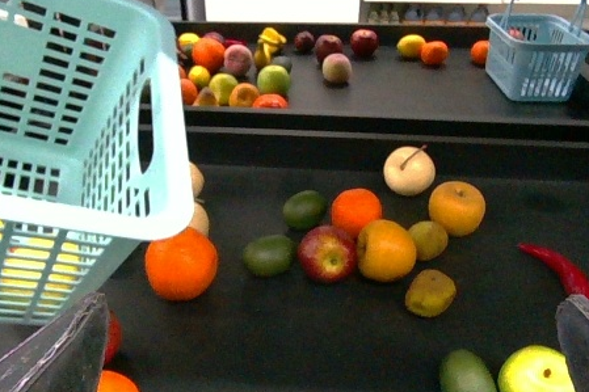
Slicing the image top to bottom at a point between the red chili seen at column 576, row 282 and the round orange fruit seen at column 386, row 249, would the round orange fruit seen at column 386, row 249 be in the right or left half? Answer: left
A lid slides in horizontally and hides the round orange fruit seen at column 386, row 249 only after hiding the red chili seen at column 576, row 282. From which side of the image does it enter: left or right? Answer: right
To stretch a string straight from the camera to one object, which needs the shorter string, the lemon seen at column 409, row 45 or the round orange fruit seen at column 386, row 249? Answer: the round orange fruit
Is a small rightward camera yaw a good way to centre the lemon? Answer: yes
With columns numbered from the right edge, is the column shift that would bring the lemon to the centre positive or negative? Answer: positive
